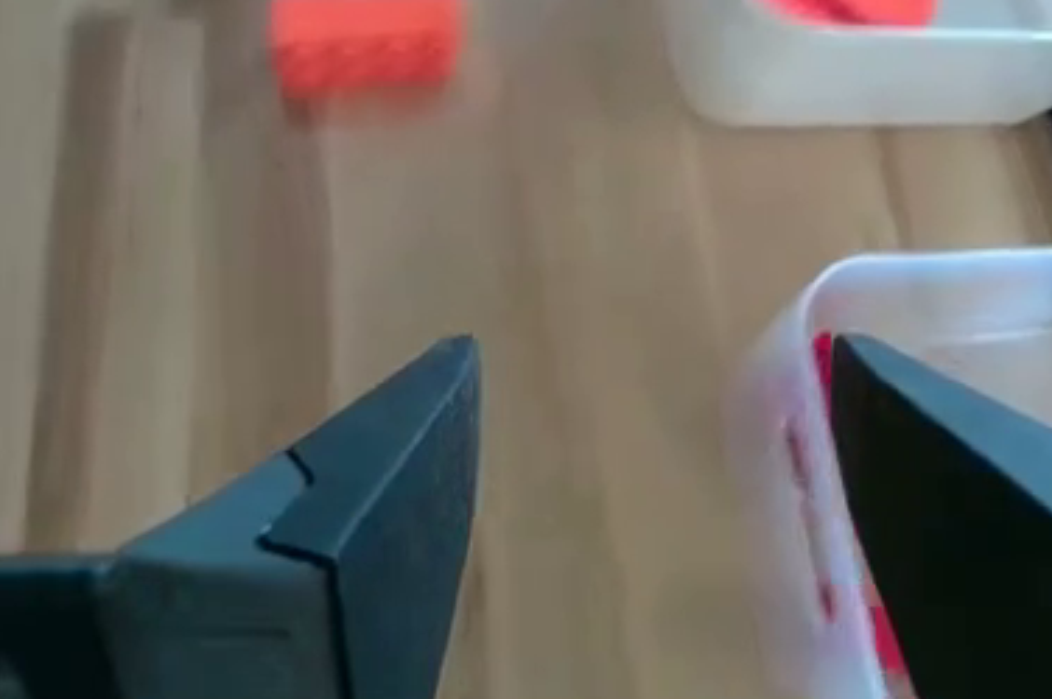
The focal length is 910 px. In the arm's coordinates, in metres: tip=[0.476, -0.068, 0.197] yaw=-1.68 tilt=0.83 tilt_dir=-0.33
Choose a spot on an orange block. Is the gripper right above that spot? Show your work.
Orange block: at (367, 34)
Spot straight below the gripper: (466, 543)
Error right in the picture: about -0.047 m
Error up in the picture: about 0.161 m
Picture right, in the arm's axes = (cos(yaw), sin(yaw)) = (cos(-1.68), sin(-1.68)) = (-0.109, -0.994)
Picture up, in the arm's axes = (-sin(yaw), cos(yaw)) = (0.994, -0.109)
Move = error right * picture right + error up * picture up = -0.047 * (-0.109, -0.994) + 0.161 * (0.994, -0.109) = (0.165, 0.029) m
New position = tip + move = (0.476, -0.068) + (0.165, 0.029) = (0.641, -0.039) m
Distance to move = sqrt(0.165^2 + 0.029^2) = 0.168 m
Lined up (within 0.02 m)? 0.168 >= 0.02, so no
